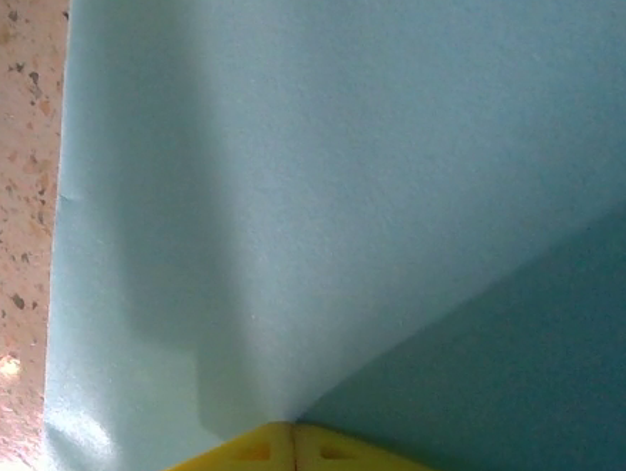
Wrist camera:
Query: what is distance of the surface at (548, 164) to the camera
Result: 60 mm.
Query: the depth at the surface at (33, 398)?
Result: 126 mm.
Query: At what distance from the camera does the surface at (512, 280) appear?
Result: 65 mm.
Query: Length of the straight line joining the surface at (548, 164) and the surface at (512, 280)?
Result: 14 mm.
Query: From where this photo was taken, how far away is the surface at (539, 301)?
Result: 65 mm.
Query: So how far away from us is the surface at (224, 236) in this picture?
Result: 83 mm.
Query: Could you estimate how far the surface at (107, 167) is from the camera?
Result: 90 mm.
